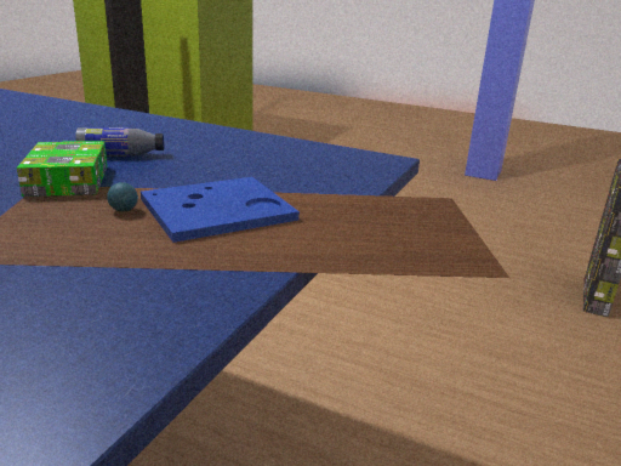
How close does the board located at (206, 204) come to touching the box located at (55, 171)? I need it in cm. About 6.9 cm
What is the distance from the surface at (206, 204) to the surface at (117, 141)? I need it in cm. About 29.8 cm
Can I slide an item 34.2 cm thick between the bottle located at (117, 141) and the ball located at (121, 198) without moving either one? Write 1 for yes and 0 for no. 0
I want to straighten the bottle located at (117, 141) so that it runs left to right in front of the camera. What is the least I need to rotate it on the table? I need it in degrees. About 10 degrees
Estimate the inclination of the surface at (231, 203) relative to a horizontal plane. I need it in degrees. About 0 degrees
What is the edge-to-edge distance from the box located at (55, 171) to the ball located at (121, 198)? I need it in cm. About 6.0 cm
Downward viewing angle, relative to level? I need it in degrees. About 24 degrees
